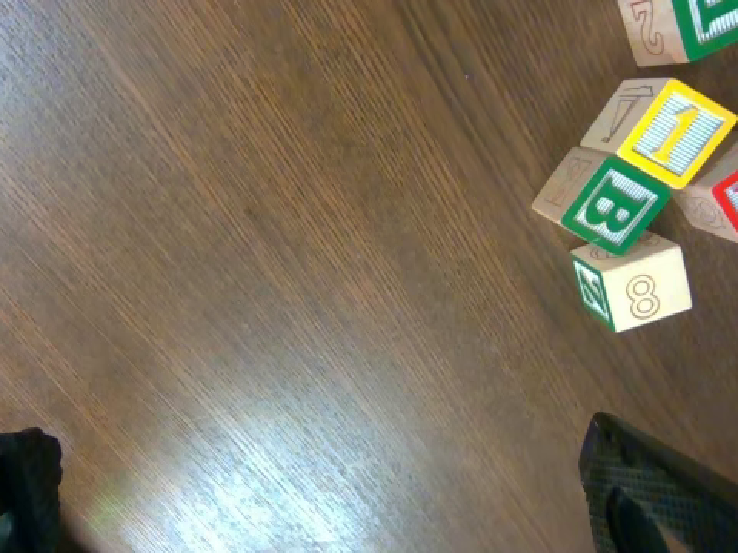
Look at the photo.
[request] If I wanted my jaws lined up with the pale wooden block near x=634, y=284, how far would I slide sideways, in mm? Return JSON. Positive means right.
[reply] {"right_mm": 131}
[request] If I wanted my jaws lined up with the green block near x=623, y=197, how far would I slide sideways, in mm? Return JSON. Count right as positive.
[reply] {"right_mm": 120}
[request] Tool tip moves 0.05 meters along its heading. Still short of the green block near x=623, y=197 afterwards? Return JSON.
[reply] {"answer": true}
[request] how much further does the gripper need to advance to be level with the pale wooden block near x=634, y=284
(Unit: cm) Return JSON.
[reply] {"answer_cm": 10.5}
